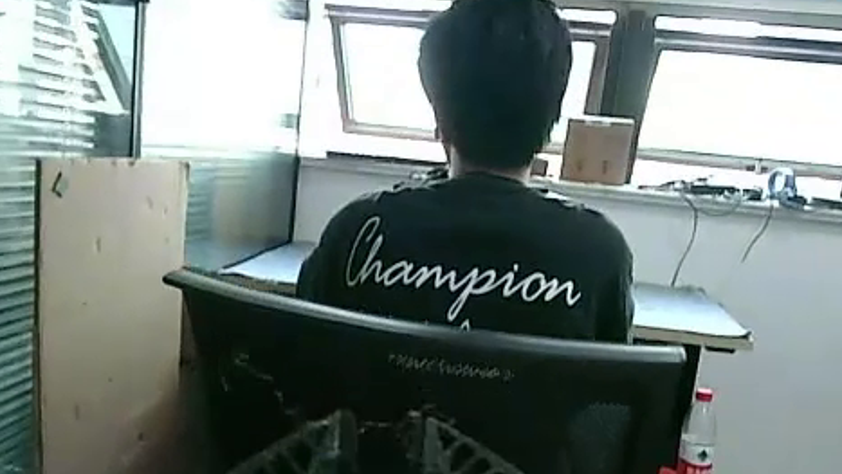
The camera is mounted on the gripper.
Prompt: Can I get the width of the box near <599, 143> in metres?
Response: Just about 0.18 m.

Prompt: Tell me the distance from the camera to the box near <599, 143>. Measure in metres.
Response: It's roughly 2.18 m from the lens.

